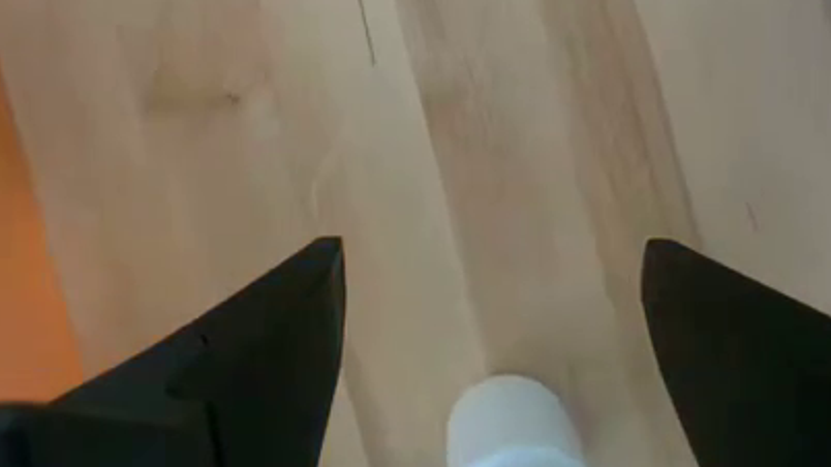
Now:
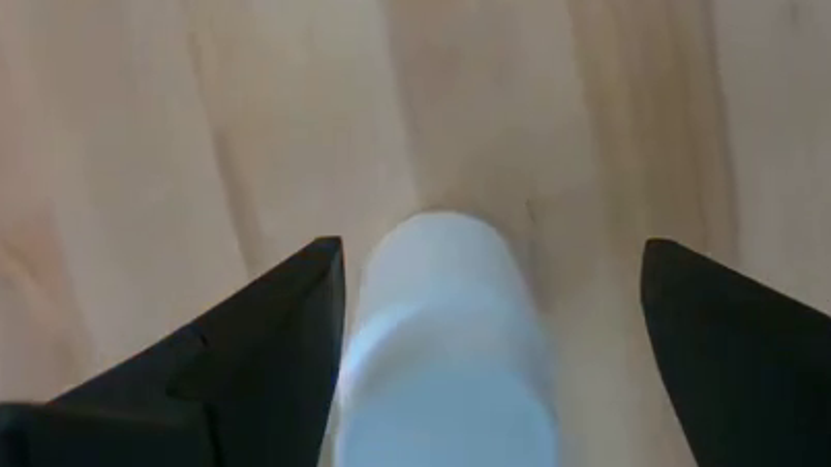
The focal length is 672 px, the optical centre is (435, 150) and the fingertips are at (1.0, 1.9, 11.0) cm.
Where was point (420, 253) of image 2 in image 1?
[490, 411]
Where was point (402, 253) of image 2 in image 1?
[476, 412]
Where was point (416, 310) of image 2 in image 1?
[501, 465]
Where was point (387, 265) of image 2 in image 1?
[465, 423]
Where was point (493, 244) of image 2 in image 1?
[546, 400]
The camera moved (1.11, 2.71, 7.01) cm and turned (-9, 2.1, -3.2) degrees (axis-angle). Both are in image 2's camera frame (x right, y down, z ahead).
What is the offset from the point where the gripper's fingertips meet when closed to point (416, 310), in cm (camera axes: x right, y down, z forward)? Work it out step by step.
Same point in image 1: (501, 465)
Lens distortion: small
Without the rotation = (501, 465) rotated by (9, -2.1, 3.2) degrees = (459, 346)
Disparity in x = 459 - 416 = 43 px
Pixels from centre = 459 - 435 = 24 px
Depth = (focal length * move right - pixels from centre * move ahead) / disparity = (672 * 1.11 - 24 * 7.01) / 43 = (745.92 - 168.24) / 43 = 577.68 / 43 = 13.4 cm
Right of the camera = (x - centre x) * depth / focal length = (416 - 435) * 13.4 / 672 = -0.4 cm
Down from the camera = (y - centre y) * depth / focal length = (310 - 150) * 13.4 / 672 = 3.2 cm
From the fingertips = (right, down, depth) - fingertips = (-0.4, 3.2, 13.4) - (1.0, 1.9, 11.0) = (-1.4, 1.3, 2.4) cm
Is that point where the fingertips would close? no
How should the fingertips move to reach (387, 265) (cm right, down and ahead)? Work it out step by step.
Same point in image 1: (465, 423)
Lens distortion: small
Without the rotation = (465, 423) rotated by (9, -2.1, 3.2) degrees = (428, 307)
Disparity in y = 307 - 265 = 42 px
Pixels from centre = 307 - 150 = 157 px
Depth = (focal length * move down - pixels from centre * move ahead) / disparity = (672 * 2.71 - 157 * 7.01) / 42 = (1821.12 - 1100.57) / 42 = 720.55 / 42 = 17.2 cm
Right of the camera = (x - centre x) * depth / focal length = (387 - 435) * 17.2 / 672 = -1.2 cm
Down from the camera = (y - centre y) * depth / focal length = (265 - 150) * 17.2 / 672 = 2.9 cm
From the fingertips = (right, down, depth) - fingertips = (-1.2, 2.9, 17.2) - (1.0, 1.9, 11.0) = (-2.2, 1.0, 6.2) cm
Is that point where the fingertips would close? no
